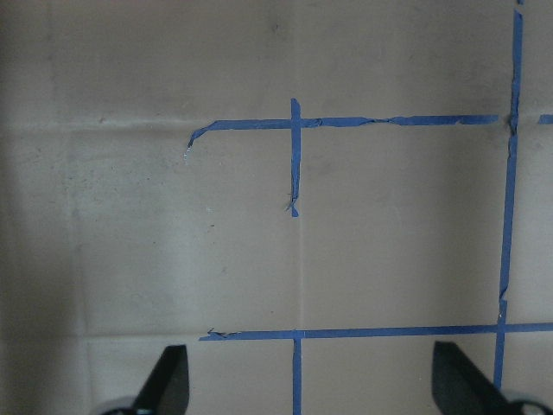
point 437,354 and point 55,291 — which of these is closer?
point 437,354

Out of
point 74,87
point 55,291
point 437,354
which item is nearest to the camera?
point 437,354

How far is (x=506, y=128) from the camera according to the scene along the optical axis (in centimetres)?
44.0

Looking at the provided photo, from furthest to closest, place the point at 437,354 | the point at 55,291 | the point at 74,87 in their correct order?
the point at 55,291 > the point at 74,87 > the point at 437,354

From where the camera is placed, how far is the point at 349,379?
0.481 metres

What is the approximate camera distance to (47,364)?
472mm

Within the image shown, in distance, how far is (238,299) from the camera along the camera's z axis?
1.522ft

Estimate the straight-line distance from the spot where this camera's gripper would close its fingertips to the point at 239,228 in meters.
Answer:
0.299

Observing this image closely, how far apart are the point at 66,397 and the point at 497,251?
0.536 meters

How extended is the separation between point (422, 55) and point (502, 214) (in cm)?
19.9

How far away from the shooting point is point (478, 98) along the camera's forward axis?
1.428 feet

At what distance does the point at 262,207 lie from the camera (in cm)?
44.9

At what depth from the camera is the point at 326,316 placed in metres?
0.468

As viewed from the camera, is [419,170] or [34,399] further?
[34,399]

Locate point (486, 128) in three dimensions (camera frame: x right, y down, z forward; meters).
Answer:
(0.229, -0.087, 0.440)

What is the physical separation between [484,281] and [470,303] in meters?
0.030

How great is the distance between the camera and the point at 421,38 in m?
0.425

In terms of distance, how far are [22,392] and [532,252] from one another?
2.045ft

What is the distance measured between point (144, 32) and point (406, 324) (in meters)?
0.436

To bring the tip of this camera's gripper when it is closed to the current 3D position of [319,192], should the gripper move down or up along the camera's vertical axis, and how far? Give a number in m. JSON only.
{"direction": "up", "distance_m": 0.074}

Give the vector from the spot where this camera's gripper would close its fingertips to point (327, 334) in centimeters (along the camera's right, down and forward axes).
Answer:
(4.6, 9.1, 31.1)

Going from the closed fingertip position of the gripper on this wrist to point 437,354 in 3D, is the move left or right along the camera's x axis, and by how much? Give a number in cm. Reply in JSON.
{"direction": "right", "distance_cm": 4.4}

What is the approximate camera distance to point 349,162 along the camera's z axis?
1.454ft

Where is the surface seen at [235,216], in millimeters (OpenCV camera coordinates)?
(-48, 10, 450)

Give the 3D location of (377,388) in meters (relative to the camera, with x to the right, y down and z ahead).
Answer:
(0.119, 0.218, 0.483)

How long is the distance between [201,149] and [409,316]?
0.306 m

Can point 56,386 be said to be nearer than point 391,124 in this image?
No
